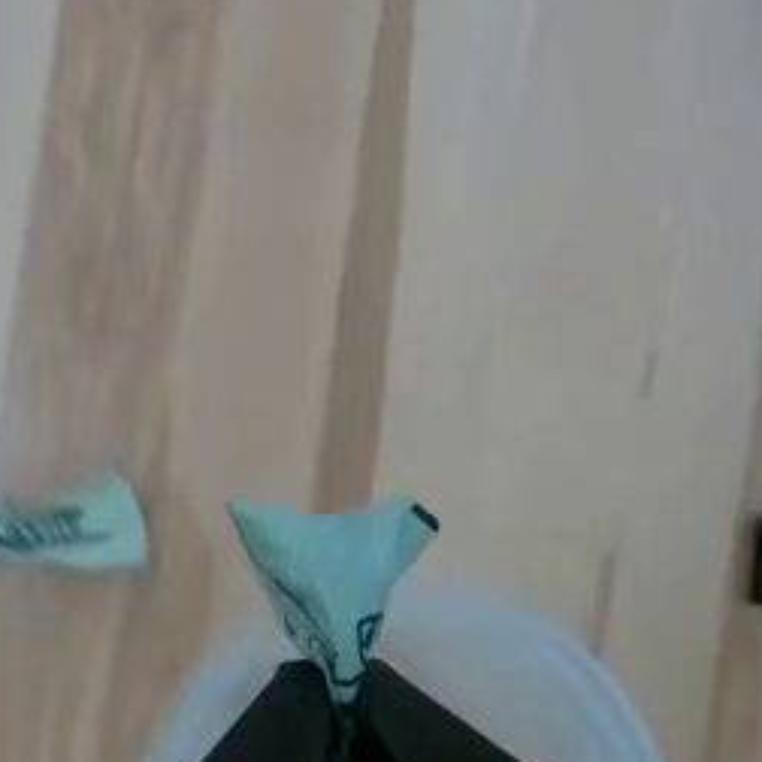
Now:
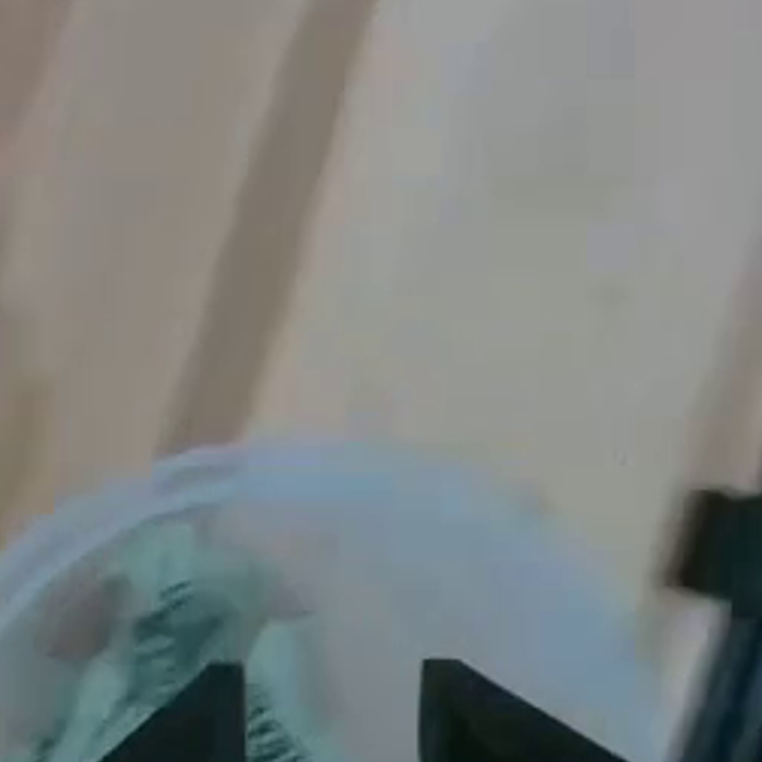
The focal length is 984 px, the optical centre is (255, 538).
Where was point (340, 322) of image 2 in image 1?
[420, 450]
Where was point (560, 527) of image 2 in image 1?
[638, 572]
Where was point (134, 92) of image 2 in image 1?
[236, 323]
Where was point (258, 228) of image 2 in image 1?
[344, 396]
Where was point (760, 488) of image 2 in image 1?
out of view
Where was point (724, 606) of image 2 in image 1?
out of view
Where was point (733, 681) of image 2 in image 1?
out of view
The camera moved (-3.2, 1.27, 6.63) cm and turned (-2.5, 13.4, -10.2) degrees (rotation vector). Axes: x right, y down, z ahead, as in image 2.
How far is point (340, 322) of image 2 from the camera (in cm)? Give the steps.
In image 1: (420, 450)
Lens distortion: small
With the camera's turn undone = (420, 450) rotated by (2.5, -13.4, 10.2) degrees = (206, 418)
Parallax in x = 206 - 340 = -134 px
Pixels from centre = 206 - 255 = -49 px
Depth = (focal length * move right - pixels from centre * move ahead) / parallax = (984 * (-3.2) - (-49) * 6.63) / (-134) = (-3148.8 - (-324.87)) / (-134) = -2823.93 / (-134) = 21.1 cm
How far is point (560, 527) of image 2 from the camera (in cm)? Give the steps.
In image 1: (638, 572)
Lens distortion: small
With the camera's turn undone = (638, 572) rotated by (2.5, -13.4, 10.2) degrees = (384, 572)
Parallax in x = 384 - 560 = -176 px
Pixels from centre = 384 - 255 = 129 px
Depth = (focal length * move right - pixels from centre * move ahead) / parallax = (984 * (-3.2) - 129 * 6.63) / (-176) = (-3148.8 - 855.27) / (-176) = -4004.07 / (-176) = 22.8 cm
